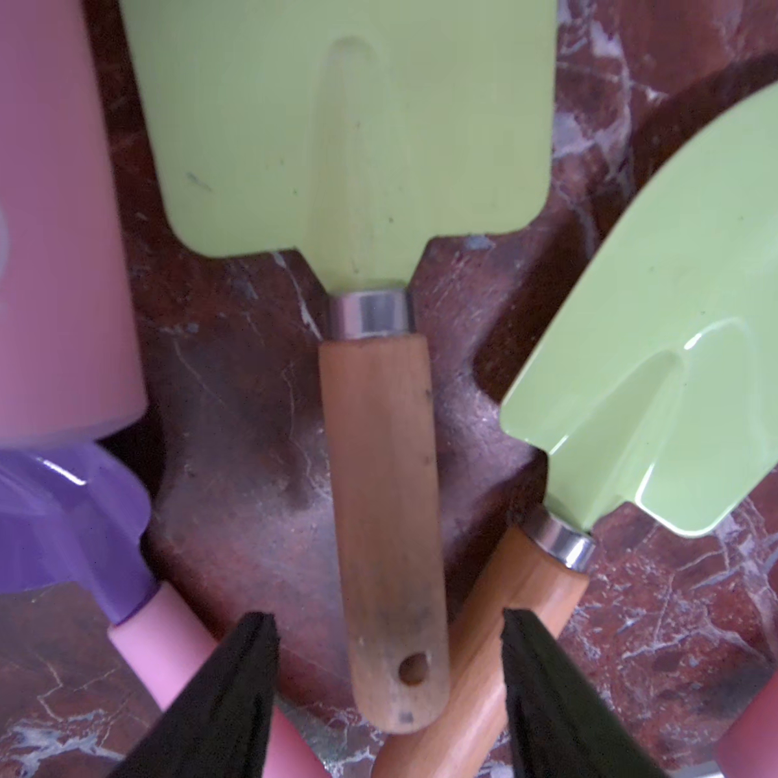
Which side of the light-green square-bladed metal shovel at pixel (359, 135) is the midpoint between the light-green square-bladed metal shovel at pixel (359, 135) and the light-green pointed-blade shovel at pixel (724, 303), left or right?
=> Right.
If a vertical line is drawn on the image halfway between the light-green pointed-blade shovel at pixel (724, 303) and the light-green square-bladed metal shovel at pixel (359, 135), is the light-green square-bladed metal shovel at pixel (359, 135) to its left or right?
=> Left.
